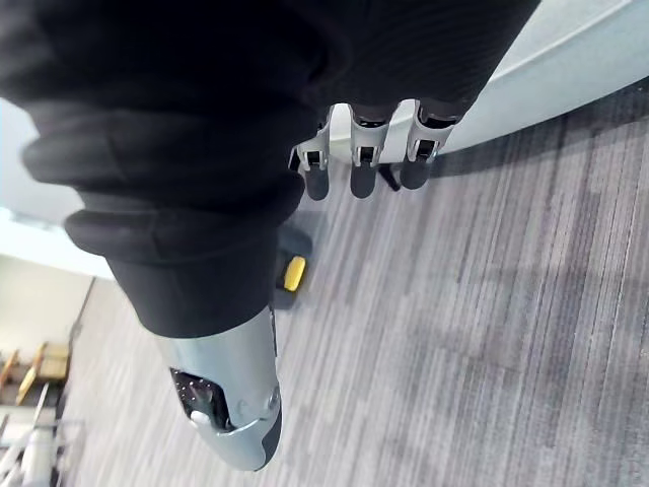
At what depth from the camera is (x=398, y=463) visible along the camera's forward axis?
2.192 ft

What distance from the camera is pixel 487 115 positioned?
17.34 inches

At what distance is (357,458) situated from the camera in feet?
2.455

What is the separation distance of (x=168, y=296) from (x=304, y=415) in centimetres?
101.1

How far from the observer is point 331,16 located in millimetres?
46

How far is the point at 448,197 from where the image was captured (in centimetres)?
77.9

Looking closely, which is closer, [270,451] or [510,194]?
[270,451]

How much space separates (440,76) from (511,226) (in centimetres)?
68.6

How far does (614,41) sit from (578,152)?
0.308m

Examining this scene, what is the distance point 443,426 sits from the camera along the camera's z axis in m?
0.620

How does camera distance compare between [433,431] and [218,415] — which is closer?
[218,415]

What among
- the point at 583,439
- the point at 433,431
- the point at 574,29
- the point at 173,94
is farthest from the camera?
the point at 433,431

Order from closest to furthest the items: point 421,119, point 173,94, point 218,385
1. point 173,94
2. point 218,385
3. point 421,119

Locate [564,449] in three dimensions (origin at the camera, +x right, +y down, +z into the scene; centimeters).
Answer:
(39.1, 30.7, 47.2)

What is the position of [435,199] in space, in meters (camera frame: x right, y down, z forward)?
(0.316, -0.147, 0.809)

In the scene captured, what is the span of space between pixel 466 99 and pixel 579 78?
0.442 m

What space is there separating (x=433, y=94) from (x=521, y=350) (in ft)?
2.084

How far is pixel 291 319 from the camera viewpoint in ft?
3.771

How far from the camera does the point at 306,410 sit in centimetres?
93.5

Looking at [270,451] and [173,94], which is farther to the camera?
[270,451]

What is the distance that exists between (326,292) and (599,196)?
28.59 inches

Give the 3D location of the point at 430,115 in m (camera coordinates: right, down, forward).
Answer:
(0.046, -0.056, 0.123)

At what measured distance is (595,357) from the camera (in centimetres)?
48.1
